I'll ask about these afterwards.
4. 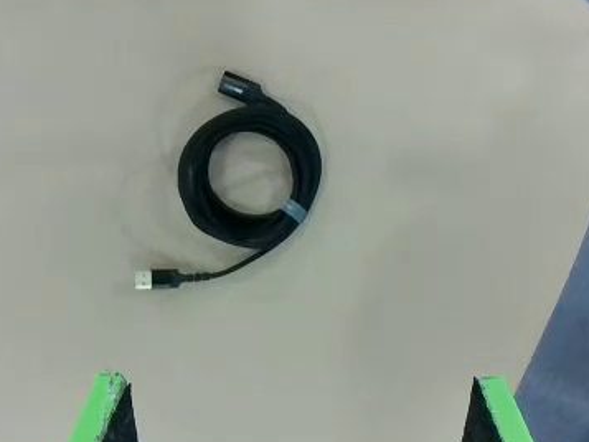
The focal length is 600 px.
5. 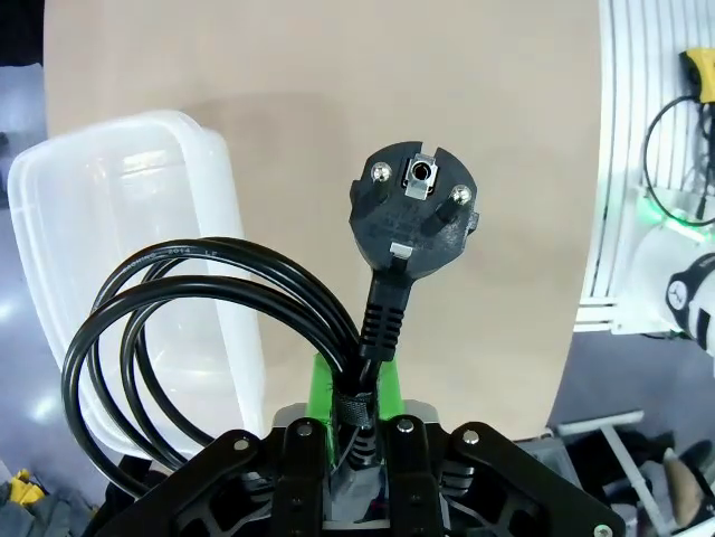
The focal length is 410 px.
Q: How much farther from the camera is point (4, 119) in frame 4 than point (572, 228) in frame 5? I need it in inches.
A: 3.1in
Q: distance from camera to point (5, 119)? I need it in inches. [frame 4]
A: 17.7in
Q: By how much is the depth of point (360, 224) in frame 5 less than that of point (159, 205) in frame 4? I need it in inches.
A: 13.6in
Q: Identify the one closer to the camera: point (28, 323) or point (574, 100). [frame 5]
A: point (574, 100)
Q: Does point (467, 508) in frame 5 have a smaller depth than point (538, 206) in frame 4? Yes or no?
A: yes
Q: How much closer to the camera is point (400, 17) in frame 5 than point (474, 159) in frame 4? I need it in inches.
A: 6.9in
